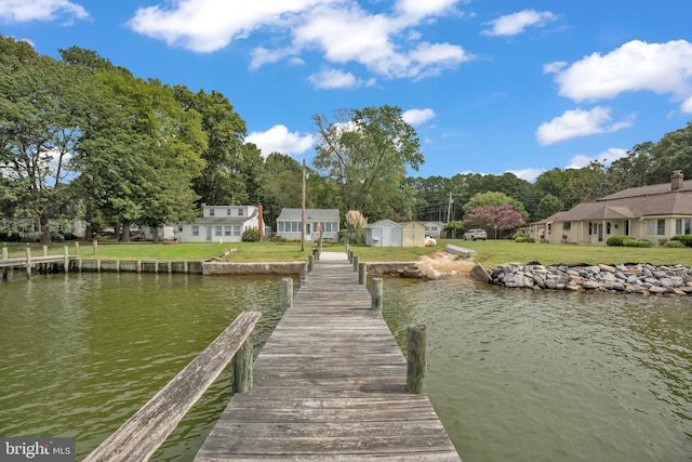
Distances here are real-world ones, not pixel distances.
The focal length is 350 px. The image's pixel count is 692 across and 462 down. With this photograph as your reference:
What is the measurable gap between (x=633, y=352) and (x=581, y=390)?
3.69 metres

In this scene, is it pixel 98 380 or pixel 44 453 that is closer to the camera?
pixel 44 453

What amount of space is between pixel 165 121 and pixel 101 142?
7895 millimetres

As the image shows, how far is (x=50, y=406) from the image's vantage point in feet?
21.4

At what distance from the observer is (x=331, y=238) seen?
44781 millimetres

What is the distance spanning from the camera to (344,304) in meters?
10.8

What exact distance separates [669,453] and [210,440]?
670 centimetres

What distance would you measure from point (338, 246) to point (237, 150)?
26206mm

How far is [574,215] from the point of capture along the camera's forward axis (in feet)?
133

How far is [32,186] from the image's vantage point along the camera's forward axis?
32.3m

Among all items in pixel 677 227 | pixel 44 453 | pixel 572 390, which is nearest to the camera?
pixel 44 453

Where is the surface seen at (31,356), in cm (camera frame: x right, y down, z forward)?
(-812, 324, 905)

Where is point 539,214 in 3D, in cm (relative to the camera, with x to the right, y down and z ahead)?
(3743, -315, 6788)

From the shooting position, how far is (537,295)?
17.8m

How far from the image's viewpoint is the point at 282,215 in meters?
46.5

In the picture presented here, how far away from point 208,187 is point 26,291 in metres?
38.7

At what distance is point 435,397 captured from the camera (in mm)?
6891

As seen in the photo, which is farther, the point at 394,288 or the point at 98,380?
the point at 394,288

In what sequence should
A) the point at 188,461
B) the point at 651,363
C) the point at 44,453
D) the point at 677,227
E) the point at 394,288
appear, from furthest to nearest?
the point at 677,227, the point at 394,288, the point at 651,363, the point at 188,461, the point at 44,453

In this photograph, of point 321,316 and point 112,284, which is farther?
point 112,284

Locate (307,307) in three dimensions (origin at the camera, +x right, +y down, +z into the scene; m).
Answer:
(-1.13, 2.27, 10.34)

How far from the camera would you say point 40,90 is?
1239 inches

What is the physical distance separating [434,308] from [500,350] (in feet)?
16.3
